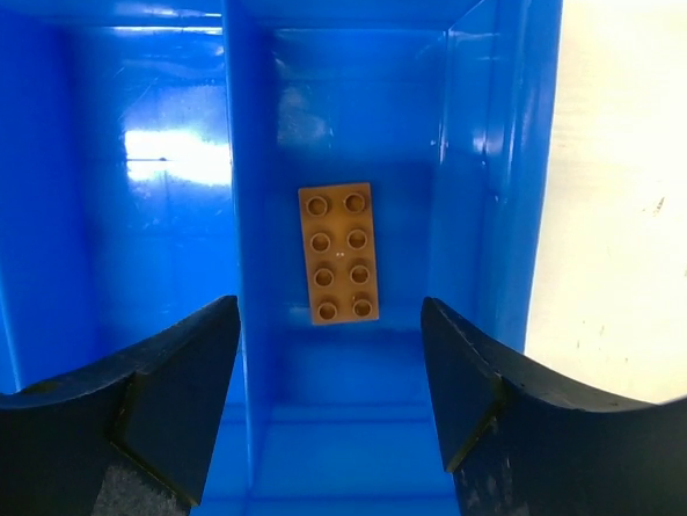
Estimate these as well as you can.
The camera depth at the surface at (399, 122) is 7.8 in.
The direct distance between the surface at (524, 132) and the surface at (139, 336) works out to 7.6 in.
The estimated depth of the surface at (258, 329) from the camera is 7.7 in.
Straight-line distance, the surface at (638, 60) to the surface at (278, 514): 9.5 in.
As for the surface at (524, 132) and the surface at (139, 336), the farther away is the surface at (139, 336).
